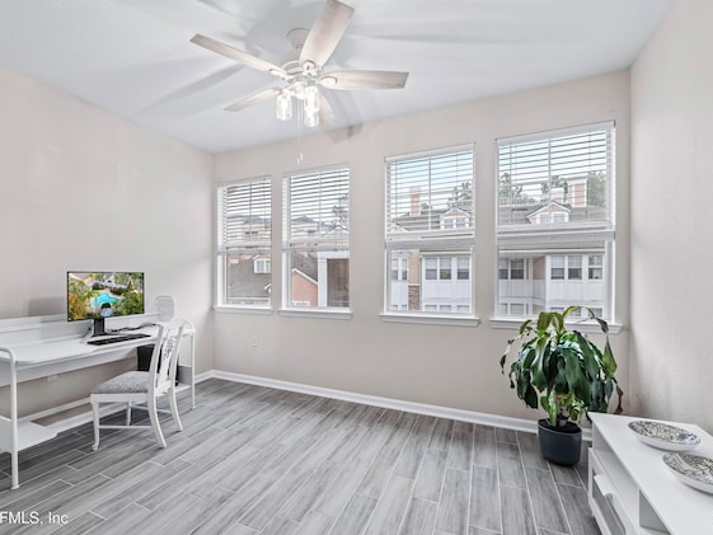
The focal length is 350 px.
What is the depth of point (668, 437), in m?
1.500
